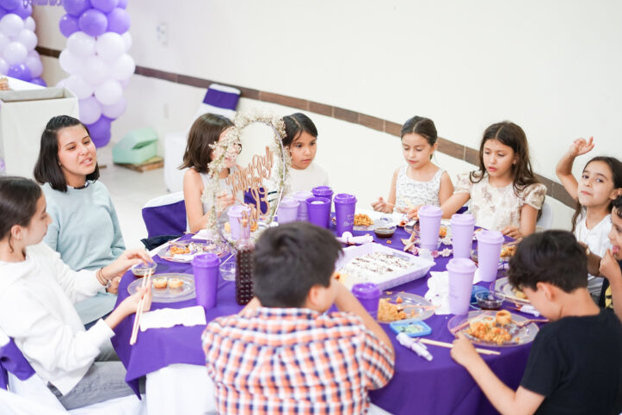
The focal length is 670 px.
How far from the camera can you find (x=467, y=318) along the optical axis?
2.09 meters

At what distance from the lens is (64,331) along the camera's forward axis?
208 centimetres

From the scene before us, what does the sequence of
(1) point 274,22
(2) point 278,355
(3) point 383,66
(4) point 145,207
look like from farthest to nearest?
(1) point 274,22 > (3) point 383,66 > (4) point 145,207 > (2) point 278,355

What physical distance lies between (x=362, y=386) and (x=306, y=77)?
4154 mm

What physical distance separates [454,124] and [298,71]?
1.73 metres

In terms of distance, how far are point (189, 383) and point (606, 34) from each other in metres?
2.55

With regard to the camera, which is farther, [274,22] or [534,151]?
[274,22]

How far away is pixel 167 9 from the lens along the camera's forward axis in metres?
6.91

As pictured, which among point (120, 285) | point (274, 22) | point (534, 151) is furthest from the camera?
point (274, 22)

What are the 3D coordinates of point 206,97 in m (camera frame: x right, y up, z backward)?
(-1.01, 1.07, -6.48)

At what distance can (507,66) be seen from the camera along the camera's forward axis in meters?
3.85

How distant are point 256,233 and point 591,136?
6.07ft

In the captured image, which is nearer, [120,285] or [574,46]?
[120,285]

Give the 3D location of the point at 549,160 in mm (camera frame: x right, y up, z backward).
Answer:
(1314, 259, -3654)

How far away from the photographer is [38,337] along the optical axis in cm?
201

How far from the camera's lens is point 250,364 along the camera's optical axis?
5.25 feet

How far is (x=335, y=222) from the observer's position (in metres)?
2.99

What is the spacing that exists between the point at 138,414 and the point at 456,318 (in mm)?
1093

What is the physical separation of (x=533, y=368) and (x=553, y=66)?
2250mm

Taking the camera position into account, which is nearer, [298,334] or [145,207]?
[298,334]

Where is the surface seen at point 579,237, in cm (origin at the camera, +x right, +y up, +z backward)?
(126, -14, -311)

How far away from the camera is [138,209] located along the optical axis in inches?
230

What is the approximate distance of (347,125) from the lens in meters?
5.29
